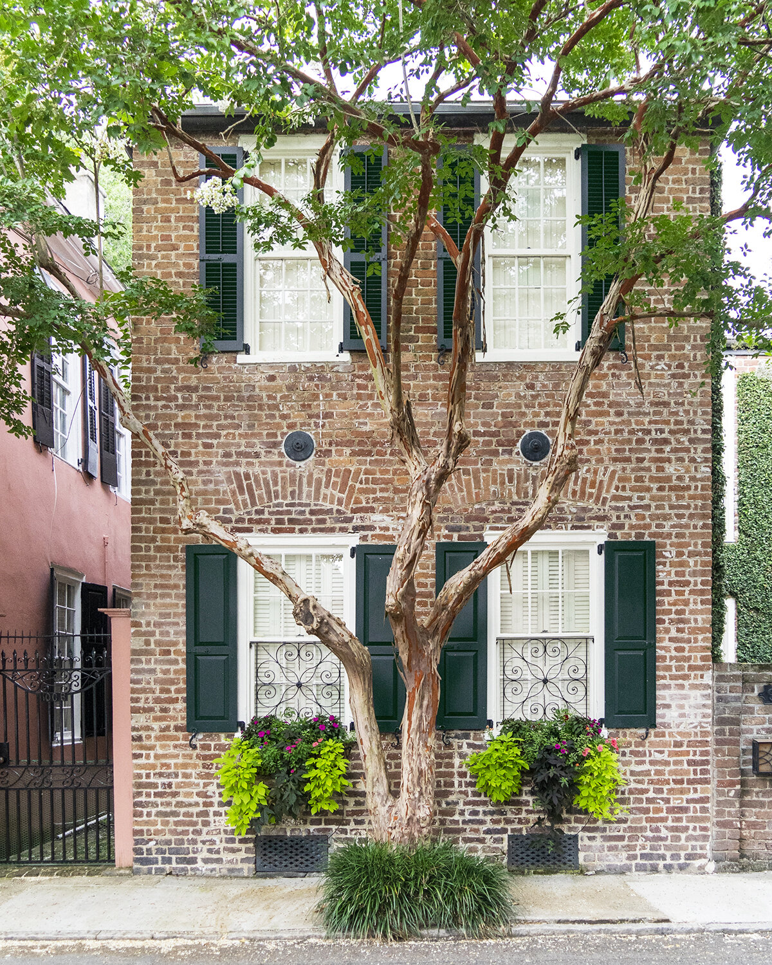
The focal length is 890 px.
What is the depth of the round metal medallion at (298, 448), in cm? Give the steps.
Edge pixels: (283, 446), (314, 446)
Actual span ≈ 28.1 cm
Apparent span = 314 - 283 = 31 px
Distance from the camera = focal length × actual span / apparent span = 890 × 28.1 / 31 = 806.7 cm
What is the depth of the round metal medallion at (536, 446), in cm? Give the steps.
Edge pixels: (519, 446), (550, 446)
Actual span ≈ 28.1 cm
Apparent span = 550 - 519 = 31 px
Distance from the camera = focal length × actual span / apparent span = 890 × 28.1 / 31 = 806.7 cm
